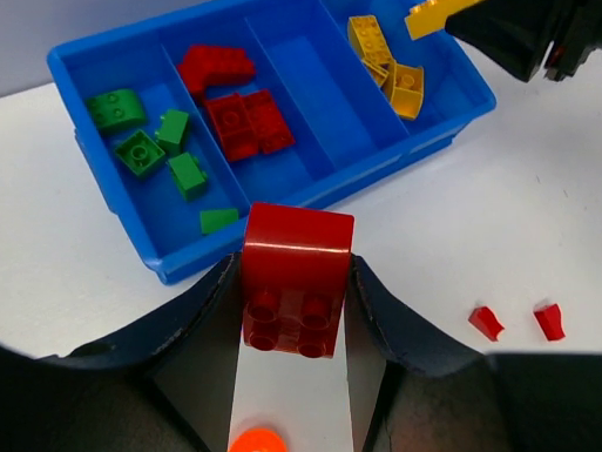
Q1. What depth does the camera see the spot at x=200, y=101 at in centimeters?
A1. Approx. 43.5 cm.

Q2. Checking: how far is the spot at x=339, y=38 from my camera right now in centimeters?
A2. Approx. 44.7 cm.

Q3. If you measured straight from the spot at x=124, y=133 to the spot at x=232, y=103 with a ruler, what would you get in centimeters?
A3. Approx. 10.5 cm.

